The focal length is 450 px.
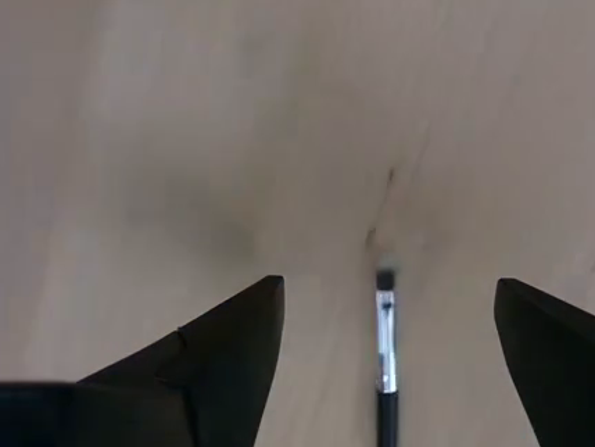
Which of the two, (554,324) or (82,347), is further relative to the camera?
(82,347)

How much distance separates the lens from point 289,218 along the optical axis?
0.383ft

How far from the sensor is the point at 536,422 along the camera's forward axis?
0.083 m

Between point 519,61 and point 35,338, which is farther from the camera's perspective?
point 35,338

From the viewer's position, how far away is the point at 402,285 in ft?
0.399

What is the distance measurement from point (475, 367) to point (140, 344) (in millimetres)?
96

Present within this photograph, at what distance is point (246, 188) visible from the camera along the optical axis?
11.5cm

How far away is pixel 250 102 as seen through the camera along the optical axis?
0.109m

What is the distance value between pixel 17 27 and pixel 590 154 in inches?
5.56

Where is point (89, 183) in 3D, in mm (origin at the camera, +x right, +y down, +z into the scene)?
(-50, -10, 115)

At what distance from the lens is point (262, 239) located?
0.389 ft

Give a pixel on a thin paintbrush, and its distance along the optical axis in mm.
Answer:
(383, 367), 127 mm

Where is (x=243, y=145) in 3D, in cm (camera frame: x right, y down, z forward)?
(-1.3, -1.9, 11.2)

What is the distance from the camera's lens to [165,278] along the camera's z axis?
0.400ft

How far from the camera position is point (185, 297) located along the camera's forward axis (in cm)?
12.3

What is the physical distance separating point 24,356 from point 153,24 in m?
0.093

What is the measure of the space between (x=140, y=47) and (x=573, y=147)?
0.360ft
